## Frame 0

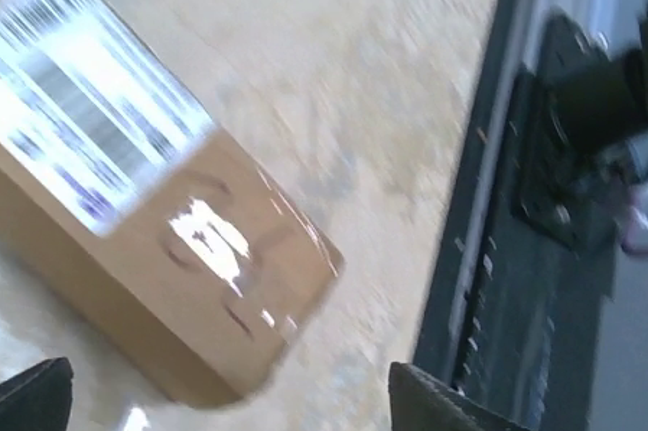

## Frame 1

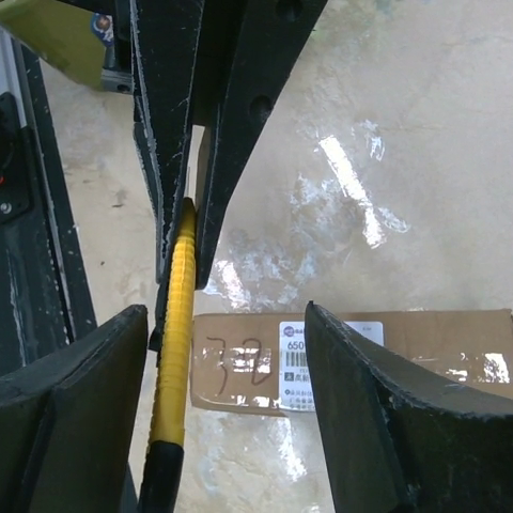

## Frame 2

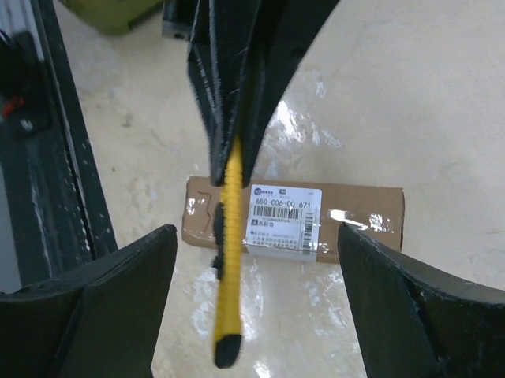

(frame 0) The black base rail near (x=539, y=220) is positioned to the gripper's right.
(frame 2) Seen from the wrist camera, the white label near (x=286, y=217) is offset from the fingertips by 3 centimetres to the right.
